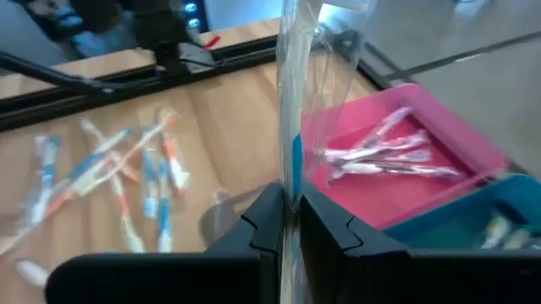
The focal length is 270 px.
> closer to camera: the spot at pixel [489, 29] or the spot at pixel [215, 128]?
the spot at pixel [215, 128]
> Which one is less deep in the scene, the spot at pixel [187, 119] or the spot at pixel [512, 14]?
the spot at pixel [187, 119]
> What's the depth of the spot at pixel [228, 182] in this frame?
approx. 41.3 centimetres
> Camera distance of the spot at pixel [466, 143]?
approx. 40.1 centimetres
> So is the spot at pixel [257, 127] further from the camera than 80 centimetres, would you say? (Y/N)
N
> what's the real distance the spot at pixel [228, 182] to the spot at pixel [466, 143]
approx. 35.6 centimetres
